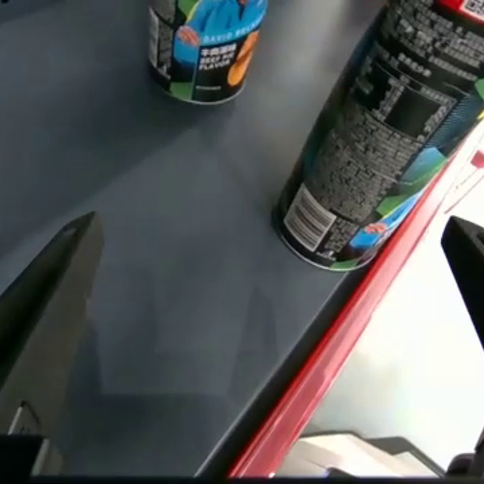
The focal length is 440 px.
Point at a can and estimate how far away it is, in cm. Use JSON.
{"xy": [203, 35], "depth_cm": 23.7}
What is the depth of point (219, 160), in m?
0.266
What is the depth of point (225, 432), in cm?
18.5
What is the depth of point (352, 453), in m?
0.946
